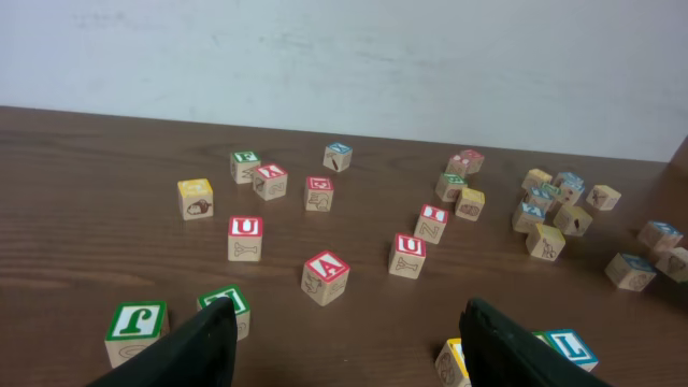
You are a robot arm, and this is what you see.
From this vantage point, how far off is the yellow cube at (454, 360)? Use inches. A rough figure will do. 10
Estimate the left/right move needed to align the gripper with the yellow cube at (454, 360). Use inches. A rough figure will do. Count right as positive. 3
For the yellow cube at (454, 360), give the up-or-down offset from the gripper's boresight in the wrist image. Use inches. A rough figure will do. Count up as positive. -6
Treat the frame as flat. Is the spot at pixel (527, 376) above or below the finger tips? below
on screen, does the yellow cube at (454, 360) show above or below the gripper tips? below
